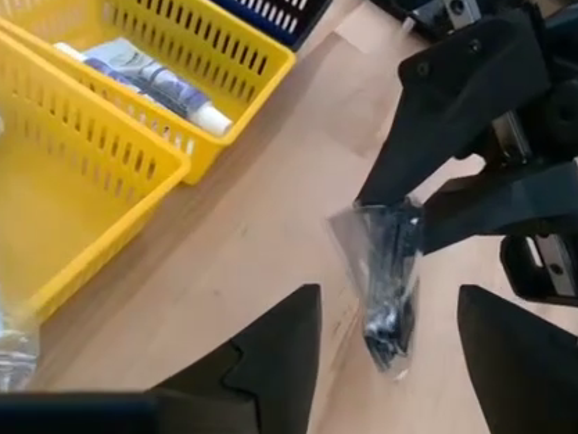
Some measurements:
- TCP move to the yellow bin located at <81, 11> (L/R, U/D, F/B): left 19.3 cm, up 9.1 cm and forward 23.4 cm
